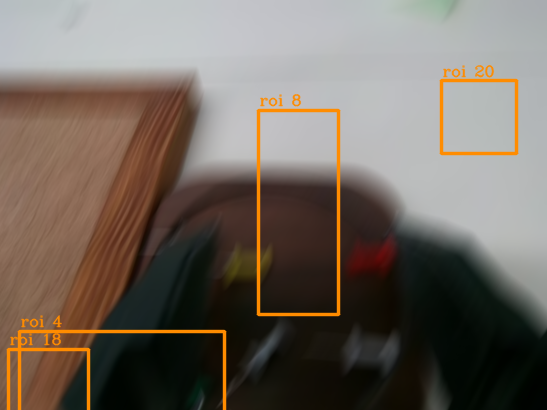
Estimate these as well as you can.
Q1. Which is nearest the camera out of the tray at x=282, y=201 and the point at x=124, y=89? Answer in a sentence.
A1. From the camera's viewpoint, the closer of the tray at x=282, y=201 and the point at x=124, y=89 is the tray at x=282, y=201.

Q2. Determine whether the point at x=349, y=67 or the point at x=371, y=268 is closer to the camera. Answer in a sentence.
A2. Between the point at x=349, y=67 and the point at x=371, y=268, the one closer to the camera is the point at x=371, y=268.

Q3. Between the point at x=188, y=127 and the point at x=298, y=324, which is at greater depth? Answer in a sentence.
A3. Of the pair the point at x=188, y=127 and the point at x=298, y=324, the one farther out is the point at x=188, y=127.

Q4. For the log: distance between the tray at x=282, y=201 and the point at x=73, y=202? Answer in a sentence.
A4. The real-world distance between the tray at x=282, y=201 and the point at x=73, y=202 is approximately 8.0 cm.

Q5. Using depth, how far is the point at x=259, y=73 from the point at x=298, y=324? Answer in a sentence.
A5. distance from the point at x=259, y=73 to the point at x=298, y=324 is roughly 14.5 cm

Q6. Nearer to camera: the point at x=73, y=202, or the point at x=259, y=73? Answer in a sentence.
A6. Comparing the point at x=73, y=202 and the point at x=259, y=73, the smaller distance from the camera belongs to the point at x=73, y=202.

